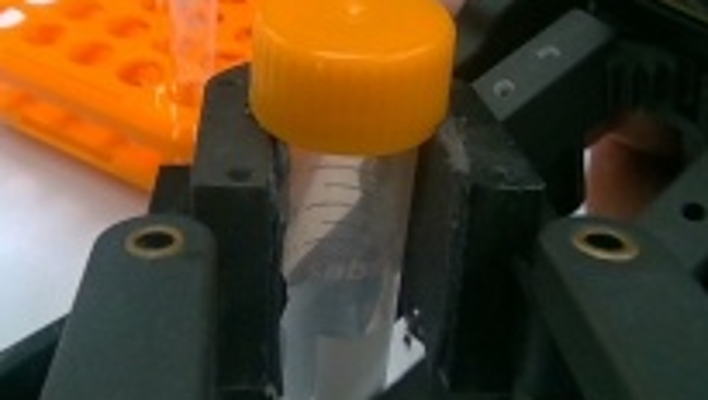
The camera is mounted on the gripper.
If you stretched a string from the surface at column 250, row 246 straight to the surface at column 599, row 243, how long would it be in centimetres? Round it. 4 cm
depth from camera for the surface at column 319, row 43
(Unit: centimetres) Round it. 8 cm
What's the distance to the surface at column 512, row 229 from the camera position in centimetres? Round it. 8 cm
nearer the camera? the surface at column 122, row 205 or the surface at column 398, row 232 the surface at column 398, row 232
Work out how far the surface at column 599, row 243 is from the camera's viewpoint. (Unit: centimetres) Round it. 8 cm
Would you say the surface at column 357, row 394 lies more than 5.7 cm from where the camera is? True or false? true
